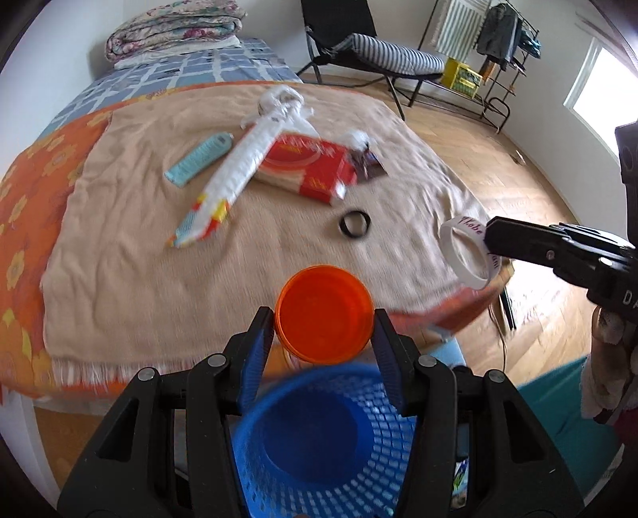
Prompt: Is the tan blanket near (140, 239) further away from the camera than the pale blue packet near (197, 159)? Reply YES or NO.
Response: NO

Prompt: Which is the more distant of the orange cup near (325, 315) and the bed near (120, 279)?
Response: bed

Prompt: Give the range difference of pixel (487, 123) relative to the long white wrapper near (239, 167). In centimeters, please.
Response: 179.3

Prompt: the camera and the red box near (307, 163) more than 63 centimetres apart? Reply YES or NO.
Response: NO

Prompt: Which object, pixel (529, 270) or pixel (424, 220), has more distance to the camera?
Response: pixel (529, 270)

Prompt: Distance of the orange cup near (325, 315) relative to the red box near (307, 163) in centimeters?
Response: 20.8

Prompt: Pixel (323, 118) — depth in centimeters?
Response: 40.3

